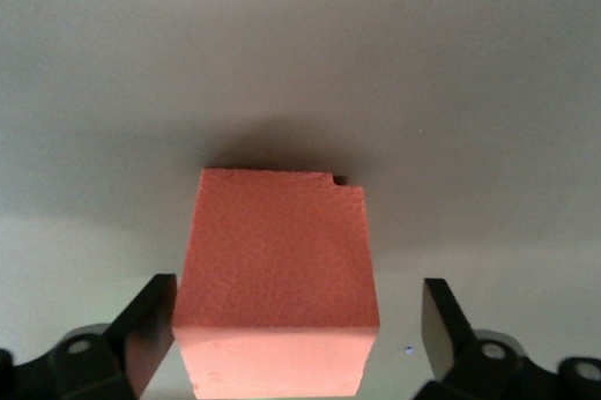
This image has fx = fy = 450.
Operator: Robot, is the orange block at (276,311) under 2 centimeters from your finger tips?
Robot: No.
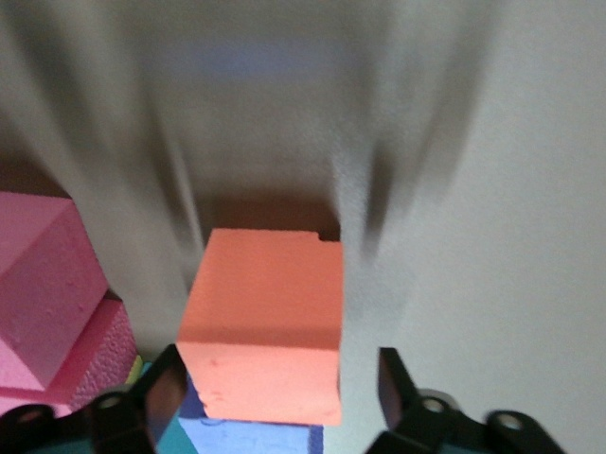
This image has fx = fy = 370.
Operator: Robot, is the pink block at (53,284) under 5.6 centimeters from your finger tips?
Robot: No.
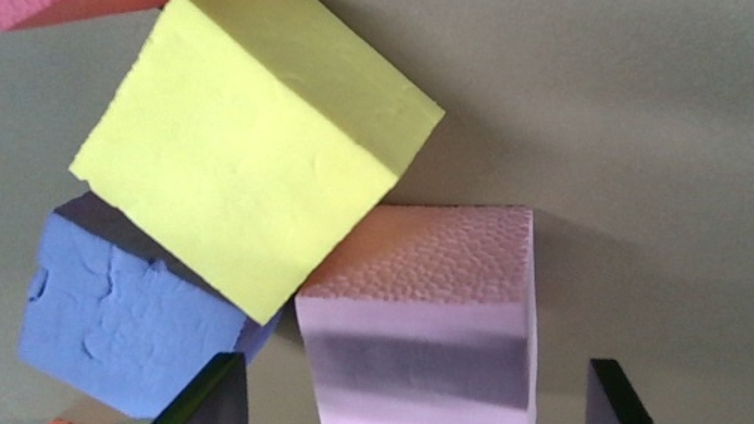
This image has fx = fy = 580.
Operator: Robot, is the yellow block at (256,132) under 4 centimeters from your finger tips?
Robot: No.
